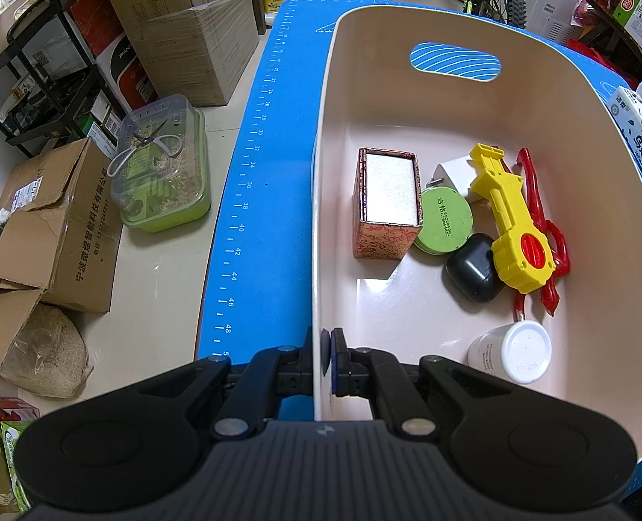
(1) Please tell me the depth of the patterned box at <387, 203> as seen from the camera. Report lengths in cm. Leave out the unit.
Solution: 18.0
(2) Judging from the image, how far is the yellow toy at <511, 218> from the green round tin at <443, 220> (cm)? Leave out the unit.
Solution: 5.1
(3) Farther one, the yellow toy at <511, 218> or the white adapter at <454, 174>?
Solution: white adapter
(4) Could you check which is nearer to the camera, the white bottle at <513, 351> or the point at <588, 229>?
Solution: white bottle at <513, 351>
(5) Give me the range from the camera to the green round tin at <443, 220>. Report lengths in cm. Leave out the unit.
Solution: 21.0
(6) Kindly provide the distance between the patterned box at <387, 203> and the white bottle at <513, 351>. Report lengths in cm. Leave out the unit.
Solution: 11.1
